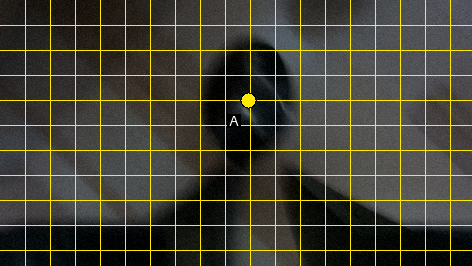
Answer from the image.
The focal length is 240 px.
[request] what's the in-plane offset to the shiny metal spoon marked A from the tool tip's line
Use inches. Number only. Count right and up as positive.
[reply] (-0.2, 1.3)
